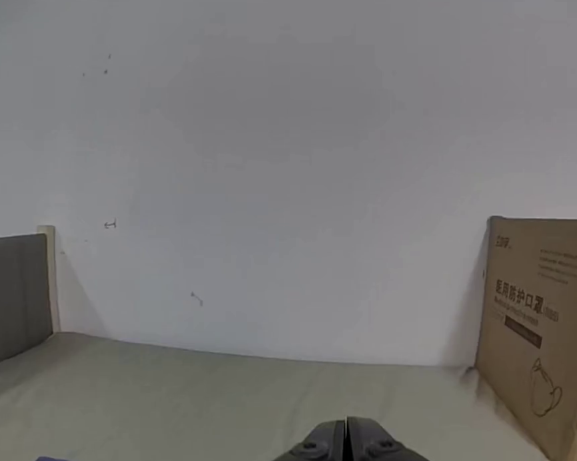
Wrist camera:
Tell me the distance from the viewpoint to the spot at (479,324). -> Its depth is about 1093 mm.
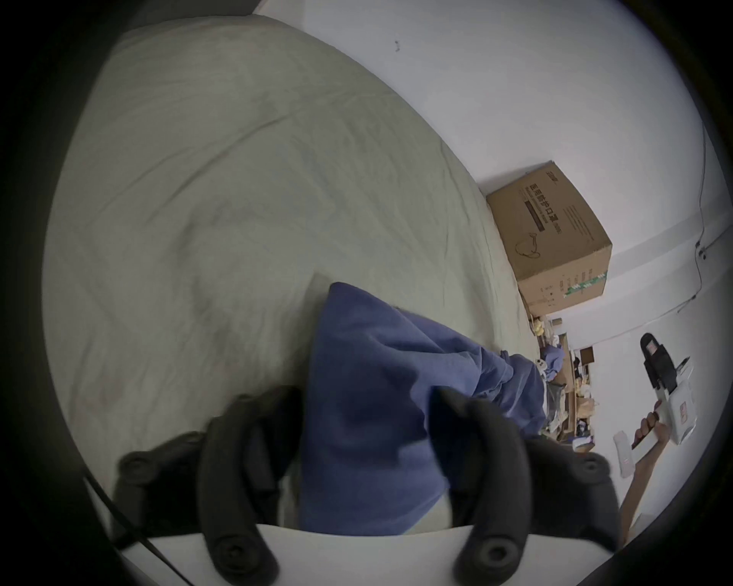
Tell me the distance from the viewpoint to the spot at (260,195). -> Its depth is about 120 mm.
